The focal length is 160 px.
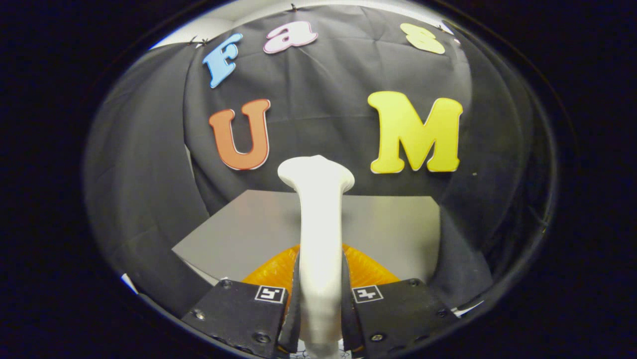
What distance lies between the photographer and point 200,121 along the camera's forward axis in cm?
53.1

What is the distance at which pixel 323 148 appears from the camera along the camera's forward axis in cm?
52.6

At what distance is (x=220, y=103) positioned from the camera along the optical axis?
1.616 ft

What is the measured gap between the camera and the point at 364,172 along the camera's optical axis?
0.538 m

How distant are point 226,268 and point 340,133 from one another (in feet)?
1.645

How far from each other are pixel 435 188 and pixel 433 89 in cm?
43.1

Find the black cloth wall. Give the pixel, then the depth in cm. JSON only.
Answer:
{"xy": [324, 114], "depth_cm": 47.8}

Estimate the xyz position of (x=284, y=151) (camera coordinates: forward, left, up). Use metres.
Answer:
(0.545, 0.136, 0.122)

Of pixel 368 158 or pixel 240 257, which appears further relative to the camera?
pixel 368 158

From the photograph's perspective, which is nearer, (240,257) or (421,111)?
(240,257)

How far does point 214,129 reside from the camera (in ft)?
1.783

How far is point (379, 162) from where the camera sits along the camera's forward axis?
1.664 ft

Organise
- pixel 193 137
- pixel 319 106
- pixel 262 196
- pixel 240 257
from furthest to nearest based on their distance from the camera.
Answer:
1. pixel 193 137
2. pixel 319 106
3. pixel 262 196
4. pixel 240 257

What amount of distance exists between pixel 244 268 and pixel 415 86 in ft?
2.255

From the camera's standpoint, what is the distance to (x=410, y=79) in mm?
366

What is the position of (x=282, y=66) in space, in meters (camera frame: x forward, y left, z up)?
(0.410, 0.146, 0.474)

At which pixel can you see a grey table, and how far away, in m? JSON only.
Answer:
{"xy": [249, 229], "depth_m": 0.256}

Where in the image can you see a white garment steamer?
[318, 225]

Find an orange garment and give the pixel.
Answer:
[371, 269]

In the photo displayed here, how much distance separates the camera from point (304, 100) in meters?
0.465

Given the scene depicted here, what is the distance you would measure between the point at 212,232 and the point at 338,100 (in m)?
0.529
